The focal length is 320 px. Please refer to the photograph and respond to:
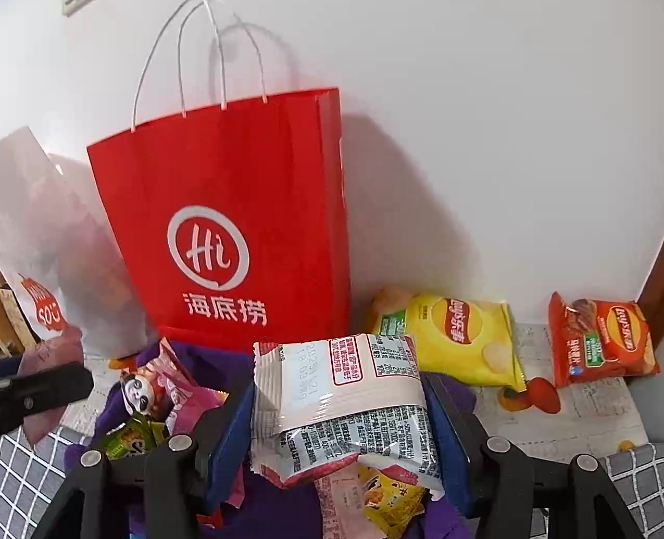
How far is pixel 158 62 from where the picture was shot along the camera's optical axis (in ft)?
0.862

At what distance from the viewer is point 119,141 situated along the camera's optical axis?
212mm

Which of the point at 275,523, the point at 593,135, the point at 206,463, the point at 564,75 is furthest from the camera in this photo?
the point at 593,135

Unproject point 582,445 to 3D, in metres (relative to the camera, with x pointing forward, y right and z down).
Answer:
(0.216, 0.257, 0.172)

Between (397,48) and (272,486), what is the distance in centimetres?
40.1

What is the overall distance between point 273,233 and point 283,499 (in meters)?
0.214

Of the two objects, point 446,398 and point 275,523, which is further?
point 275,523

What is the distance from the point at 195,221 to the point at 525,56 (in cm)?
34.2

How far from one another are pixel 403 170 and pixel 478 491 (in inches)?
11.77

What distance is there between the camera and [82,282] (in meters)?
0.284

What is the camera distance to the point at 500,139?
273 mm

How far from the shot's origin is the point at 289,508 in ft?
0.666

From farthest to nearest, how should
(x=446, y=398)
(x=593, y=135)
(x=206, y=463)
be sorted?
1. (x=593, y=135)
2. (x=446, y=398)
3. (x=206, y=463)

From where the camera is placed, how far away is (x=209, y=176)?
0.724 ft

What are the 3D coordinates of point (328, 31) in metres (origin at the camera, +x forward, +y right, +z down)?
(0.240, -0.004, -0.224)

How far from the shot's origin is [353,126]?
29.3 centimetres

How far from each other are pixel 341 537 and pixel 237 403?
0.177m

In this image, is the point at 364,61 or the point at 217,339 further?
the point at 217,339

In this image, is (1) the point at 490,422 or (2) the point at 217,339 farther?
(2) the point at 217,339

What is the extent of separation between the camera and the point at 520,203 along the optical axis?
0.304m

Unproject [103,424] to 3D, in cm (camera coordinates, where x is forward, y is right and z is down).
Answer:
(23.3, -23.1, 14.7)

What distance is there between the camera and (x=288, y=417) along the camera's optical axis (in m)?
0.094

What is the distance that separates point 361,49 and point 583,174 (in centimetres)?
26.7
